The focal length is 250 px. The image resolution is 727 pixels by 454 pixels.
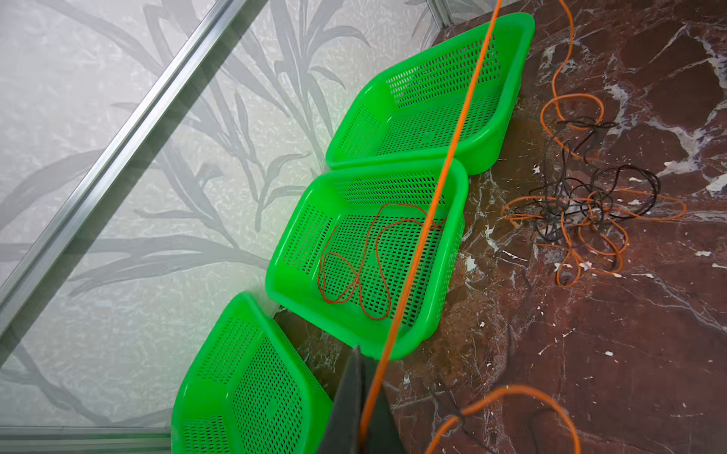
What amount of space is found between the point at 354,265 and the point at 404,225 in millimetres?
123

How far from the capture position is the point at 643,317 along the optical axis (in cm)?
23.7

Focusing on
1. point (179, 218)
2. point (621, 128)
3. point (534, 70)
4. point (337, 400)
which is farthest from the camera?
point (179, 218)

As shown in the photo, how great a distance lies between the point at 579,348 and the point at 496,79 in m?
0.428

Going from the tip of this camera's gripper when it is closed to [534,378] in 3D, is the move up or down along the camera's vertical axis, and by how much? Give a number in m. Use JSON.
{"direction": "down", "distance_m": 0.098}

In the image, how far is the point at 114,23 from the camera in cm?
38.6

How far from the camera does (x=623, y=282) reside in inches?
10.04

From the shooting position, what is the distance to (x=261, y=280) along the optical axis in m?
0.613

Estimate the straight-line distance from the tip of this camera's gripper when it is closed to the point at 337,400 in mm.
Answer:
23

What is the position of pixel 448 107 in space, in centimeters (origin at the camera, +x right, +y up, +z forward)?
(18.3, 23.3, 53.7)

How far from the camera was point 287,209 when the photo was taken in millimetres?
614

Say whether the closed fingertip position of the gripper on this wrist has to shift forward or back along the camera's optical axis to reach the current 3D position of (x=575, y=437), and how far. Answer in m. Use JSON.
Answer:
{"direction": "forward", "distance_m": 0.136}

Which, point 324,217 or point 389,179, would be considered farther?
point 324,217

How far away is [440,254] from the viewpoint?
0.288m

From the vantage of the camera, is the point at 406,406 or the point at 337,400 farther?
the point at 406,406

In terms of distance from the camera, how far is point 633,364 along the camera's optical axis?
228 millimetres

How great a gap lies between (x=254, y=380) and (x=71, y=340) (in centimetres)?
31.1

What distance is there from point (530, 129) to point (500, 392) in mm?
352

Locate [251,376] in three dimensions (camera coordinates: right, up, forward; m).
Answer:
(-0.237, -0.302, 0.548)

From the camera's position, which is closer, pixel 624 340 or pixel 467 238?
pixel 624 340

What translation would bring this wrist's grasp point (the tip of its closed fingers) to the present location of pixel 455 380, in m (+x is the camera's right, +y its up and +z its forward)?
(0.114, -0.125, 0.215)

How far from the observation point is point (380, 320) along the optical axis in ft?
1.342

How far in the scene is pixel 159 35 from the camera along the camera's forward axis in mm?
418

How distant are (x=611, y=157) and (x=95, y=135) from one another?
0.732m

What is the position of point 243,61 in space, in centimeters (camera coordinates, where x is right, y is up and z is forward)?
(-23.1, 30.0, 49.6)

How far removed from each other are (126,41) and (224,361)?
1.896 feet

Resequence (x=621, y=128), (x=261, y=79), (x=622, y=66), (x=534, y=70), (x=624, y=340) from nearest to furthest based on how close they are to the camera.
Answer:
(x=624, y=340), (x=621, y=128), (x=622, y=66), (x=534, y=70), (x=261, y=79)
